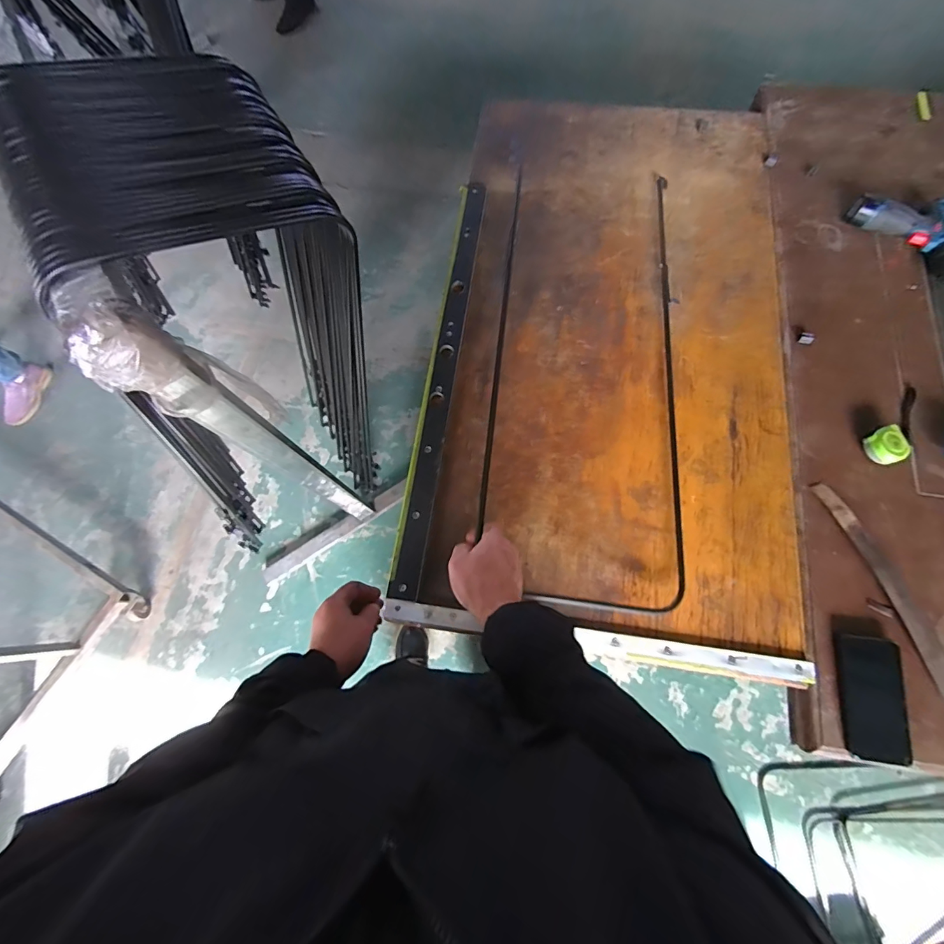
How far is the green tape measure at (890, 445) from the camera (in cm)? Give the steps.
Edge pixels: (866, 457), (905, 435)
True size ≈ 7.3 cm
Size in pixels = sqrt((905 - 866)^2 + (457 - 435)^2) = 45 px
Focal length ≈ 430 px
Depth = focal length * true size / size in pixels = 430 * 7.3 / 45 = 69.8 cm
